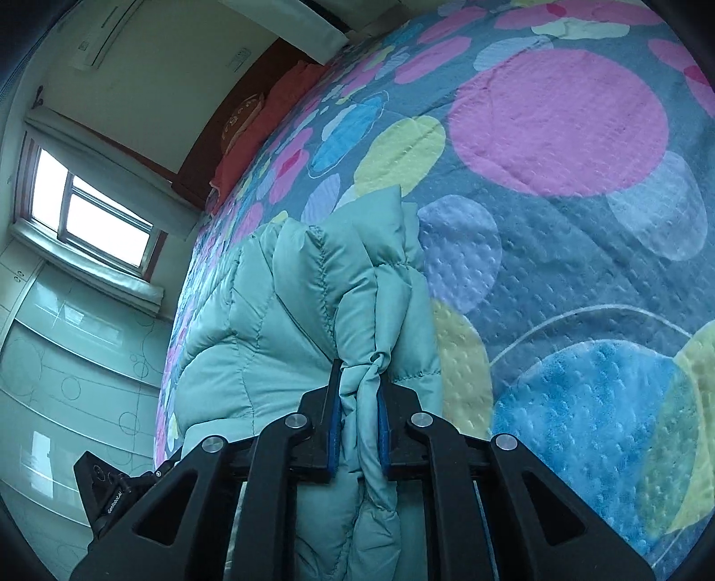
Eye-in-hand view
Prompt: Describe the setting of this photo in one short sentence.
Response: It is a bedroom with a window and a bed with a dotted cover.

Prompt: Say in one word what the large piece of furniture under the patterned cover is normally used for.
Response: Sleeping

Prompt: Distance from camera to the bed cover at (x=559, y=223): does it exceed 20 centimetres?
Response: No.

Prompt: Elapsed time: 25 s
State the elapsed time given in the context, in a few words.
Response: 25 seconds

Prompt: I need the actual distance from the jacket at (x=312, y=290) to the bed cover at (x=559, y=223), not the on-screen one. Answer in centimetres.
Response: ~11.6 centimetres.

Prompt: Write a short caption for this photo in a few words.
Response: Gripper holding a puffy garment

